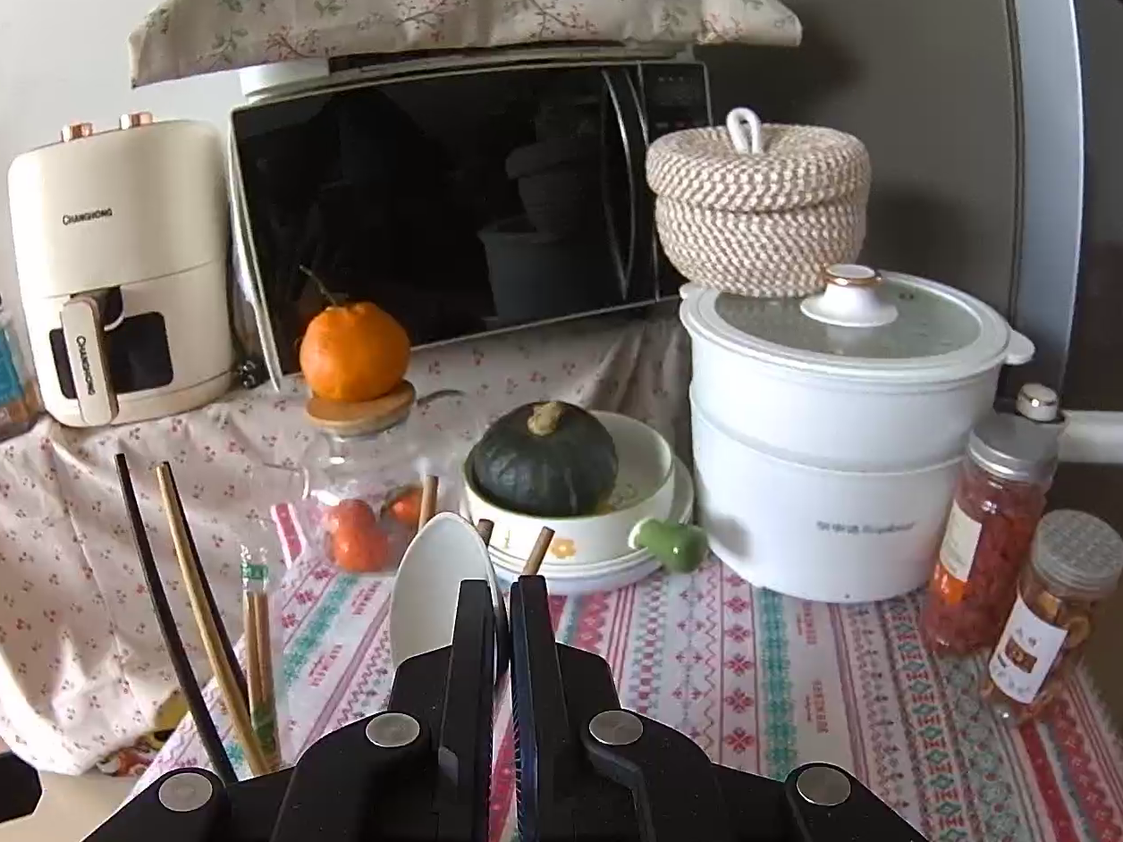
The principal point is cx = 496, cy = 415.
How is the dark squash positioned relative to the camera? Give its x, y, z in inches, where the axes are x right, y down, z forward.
(1.2, 1.1, 17.2)

